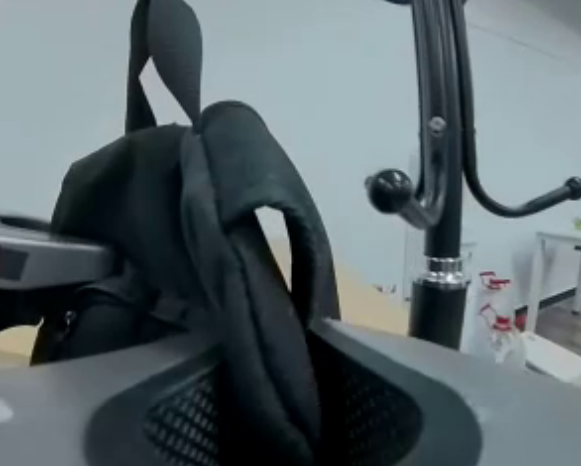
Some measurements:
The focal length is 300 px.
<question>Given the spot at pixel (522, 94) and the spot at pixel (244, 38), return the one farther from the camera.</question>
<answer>the spot at pixel (522, 94)</answer>
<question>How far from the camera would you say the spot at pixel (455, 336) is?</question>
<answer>approximately 0.8 ft</answer>
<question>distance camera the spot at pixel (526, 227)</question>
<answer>approximately 6.1 ft</answer>
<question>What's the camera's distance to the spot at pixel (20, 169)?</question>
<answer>approximately 3.8 ft</answer>
